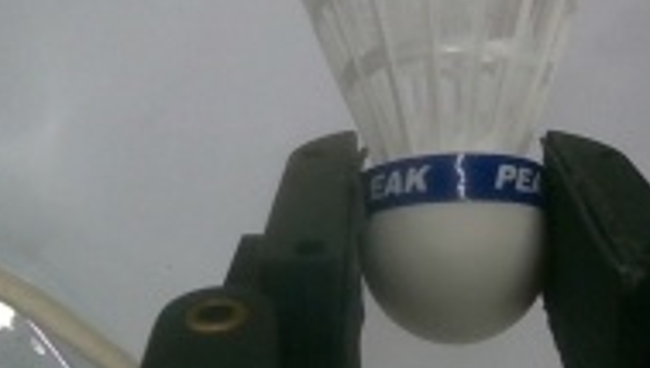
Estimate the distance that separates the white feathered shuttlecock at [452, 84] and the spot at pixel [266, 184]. About 0.263m.
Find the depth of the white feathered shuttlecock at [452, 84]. About 0.092m.
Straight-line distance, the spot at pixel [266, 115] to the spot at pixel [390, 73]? About 0.270m.
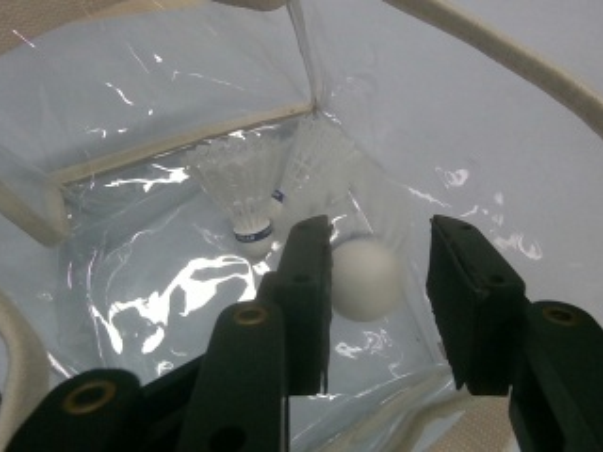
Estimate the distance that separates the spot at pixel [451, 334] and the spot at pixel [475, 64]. About 0.393m.
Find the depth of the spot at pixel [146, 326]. About 0.279m.
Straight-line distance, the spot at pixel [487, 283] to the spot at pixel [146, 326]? About 0.254m.
